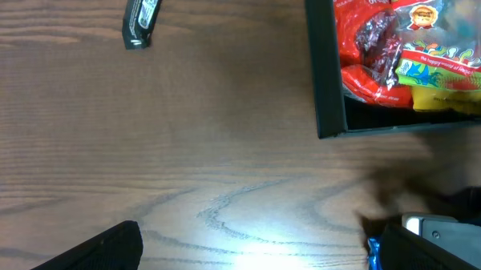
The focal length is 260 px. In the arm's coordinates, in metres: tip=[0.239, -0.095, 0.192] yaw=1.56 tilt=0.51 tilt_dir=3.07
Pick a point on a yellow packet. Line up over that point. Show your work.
Yellow packet: at (431, 99)
Where the gripper would land: (251, 184)
Gap right in the picture: about 0.179 m
Gap up in the picture: about 0.090 m
Picture right, in the arm's axes = (cos(yaw), sin(yaw)) = (cos(1.56), sin(1.56)) = (0.011, 1.000)
Picture up, in the arm's axes = (-sin(yaw), cos(yaw)) = (-1.000, 0.011)
Move = gap right * picture right + gap up * picture up = 0.179 * (0.011, 1.000) + 0.090 * (-1.000, 0.011) = (-0.088, 0.180) m
New position = tip + move = (0.239, -0.095) + (-0.088, 0.180) = (0.151, 0.085) m
Distance to move = sqrt((-0.088)^2 + 0.180^2) = 0.200 m
Lined up before moving (within 0.02 m)? 0.200 >= 0.02, so no
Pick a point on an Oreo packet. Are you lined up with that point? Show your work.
Oreo packet: at (136, 23)
Where the gripper would land: (251, 184)
Gap right in the picture: about -0.126 m
Gap up in the picture: about 0.174 m
Picture right, in the arm's axes = (cos(yaw), sin(yaw)) = (cos(1.56), sin(1.56)) = (0.011, 1.000)
Picture up, in the arm's axes = (-sin(yaw), cos(yaw)) = (-1.000, 0.011)
Move = gap right * picture right + gap up * picture up = -0.126 * (0.011, 1.000) + 0.174 * (-1.000, 0.011) = (-0.175, -0.124) m
New position = tip + move = (0.239, -0.095) + (-0.175, -0.124) = (0.064, -0.219) m
Distance to move = sqrt((-0.175)^2 + (-0.124)^2) = 0.214 m
Lined up (within 0.02 m)? 0.214 >= 0.02, so no
